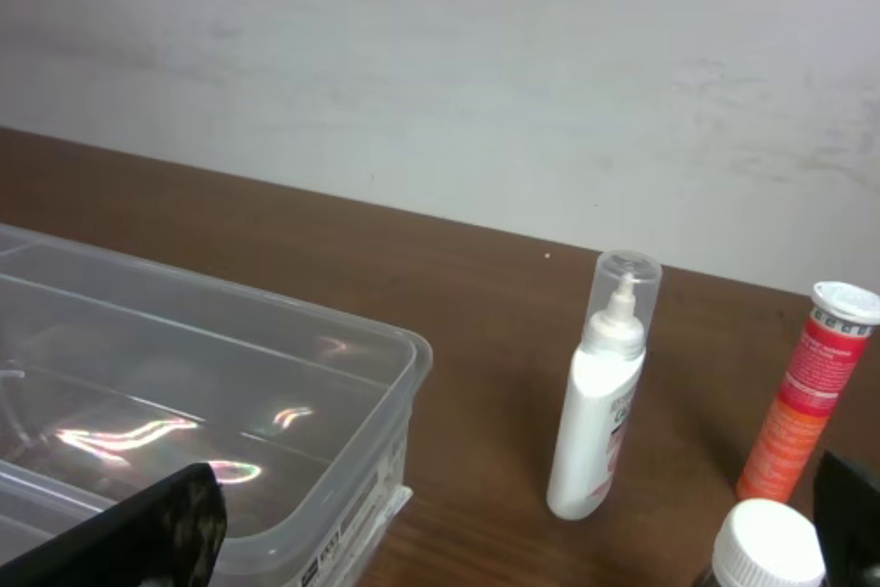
(1) If the white cap at [840, 297] had been mistakenly moved to exactly where the white spray bottle at [608, 359] is, which way would it need to go back in the image, right or left?
(A) right
(B) left
Solution: A
(2) If you reflected this image in a mirror held along its side edge, would the reflection show the white spray bottle at [608, 359] to the right or left of the white cap at [840, 297]?
(A) right
(B) left
Solution: A
